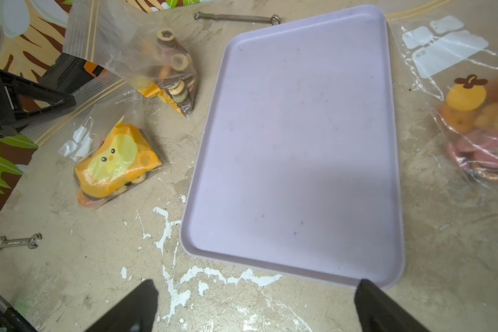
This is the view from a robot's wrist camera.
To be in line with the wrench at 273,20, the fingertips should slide 3.0 cm to the right.
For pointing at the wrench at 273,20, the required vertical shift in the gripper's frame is up.
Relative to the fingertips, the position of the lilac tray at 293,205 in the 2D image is higher.
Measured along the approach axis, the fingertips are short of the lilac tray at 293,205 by 15.4 cm.
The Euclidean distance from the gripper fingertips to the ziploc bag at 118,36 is 37.7 cm.
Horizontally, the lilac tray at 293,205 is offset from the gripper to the right.
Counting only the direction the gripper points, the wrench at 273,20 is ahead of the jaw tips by 39.8 cm.
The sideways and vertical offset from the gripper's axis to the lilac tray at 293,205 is 4.7 cm to the right and 6.0 cm down.
